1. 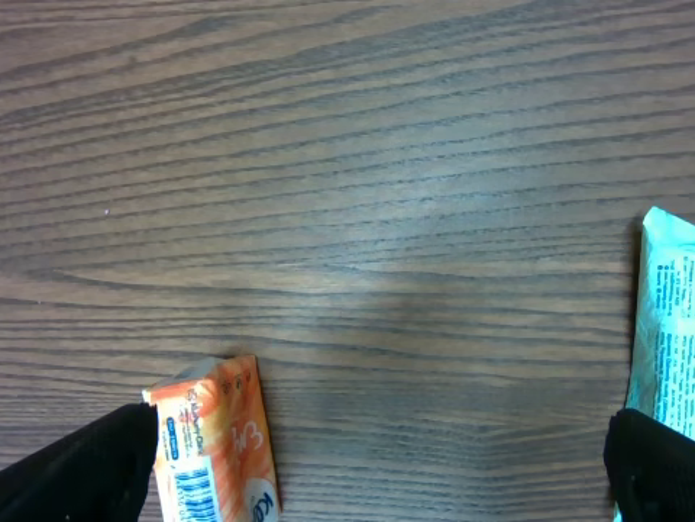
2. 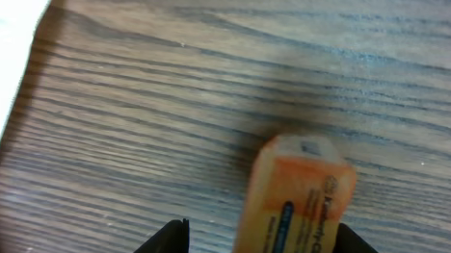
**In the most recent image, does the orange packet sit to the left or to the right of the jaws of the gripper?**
right

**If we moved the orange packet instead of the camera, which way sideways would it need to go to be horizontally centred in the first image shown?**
right

